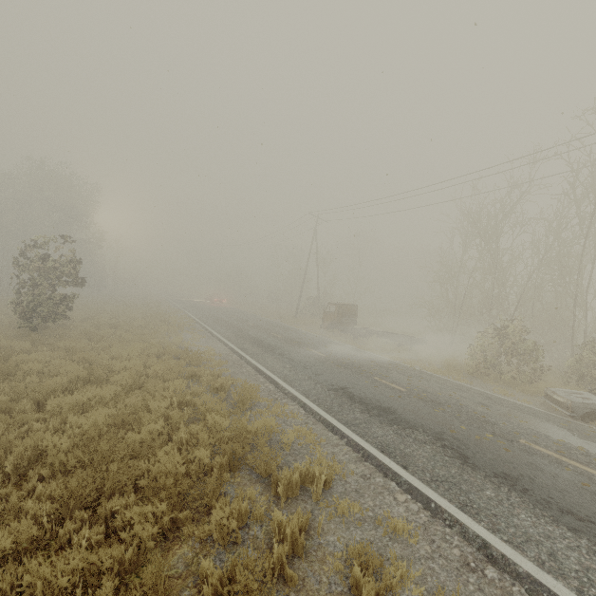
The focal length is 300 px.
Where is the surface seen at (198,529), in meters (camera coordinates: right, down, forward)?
(-1.33, 3.10, 4.07)

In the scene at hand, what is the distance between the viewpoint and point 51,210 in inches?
1236

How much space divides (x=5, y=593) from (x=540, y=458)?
8744 mm

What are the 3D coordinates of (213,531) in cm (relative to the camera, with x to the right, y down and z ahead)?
(-108, 298, 386)

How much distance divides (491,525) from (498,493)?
0.89 metres

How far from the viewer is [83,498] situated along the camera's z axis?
438 centimetres

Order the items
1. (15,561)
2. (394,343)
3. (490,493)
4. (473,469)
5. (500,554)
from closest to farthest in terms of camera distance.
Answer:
(15,561)
(500,554)
(490,493)
(473,469)
(394,343)

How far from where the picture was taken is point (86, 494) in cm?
460

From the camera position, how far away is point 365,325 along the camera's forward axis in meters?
30.3

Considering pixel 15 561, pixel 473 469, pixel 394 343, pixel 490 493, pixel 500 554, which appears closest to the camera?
pixel 15 561

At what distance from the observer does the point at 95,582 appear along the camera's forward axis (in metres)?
3.38

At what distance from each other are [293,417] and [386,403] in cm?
287

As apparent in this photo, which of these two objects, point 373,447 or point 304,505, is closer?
point 304,505

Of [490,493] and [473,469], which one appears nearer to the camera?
[490,493]

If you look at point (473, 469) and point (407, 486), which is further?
point (473, 469)

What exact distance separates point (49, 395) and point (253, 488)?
6.22m

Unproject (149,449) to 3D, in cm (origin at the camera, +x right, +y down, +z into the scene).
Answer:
(-286, 292, 584)

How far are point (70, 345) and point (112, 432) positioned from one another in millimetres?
8767

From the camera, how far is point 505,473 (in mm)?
5802

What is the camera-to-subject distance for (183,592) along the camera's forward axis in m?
3.43

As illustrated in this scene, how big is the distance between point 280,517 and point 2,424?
5.83 metres
